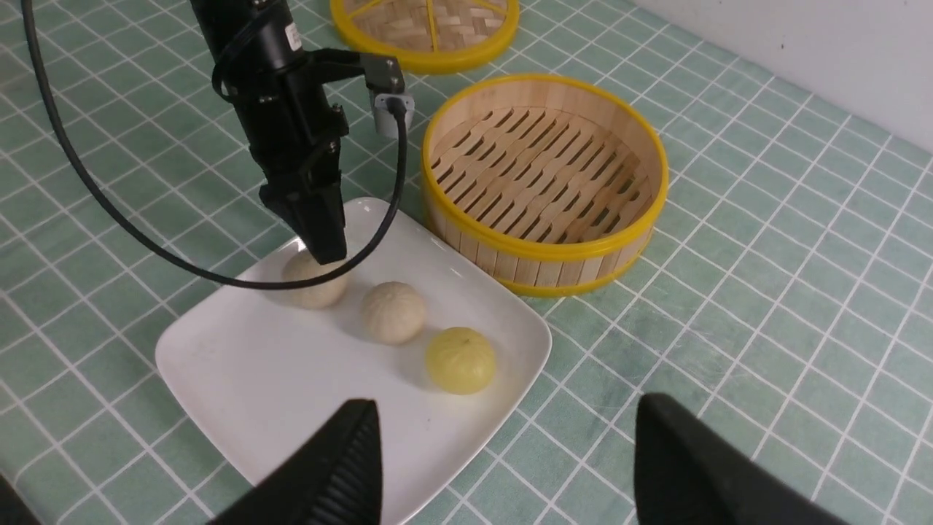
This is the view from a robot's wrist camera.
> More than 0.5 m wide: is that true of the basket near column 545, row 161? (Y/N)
N
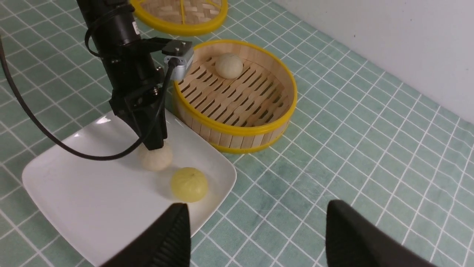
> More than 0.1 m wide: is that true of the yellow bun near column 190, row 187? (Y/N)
N
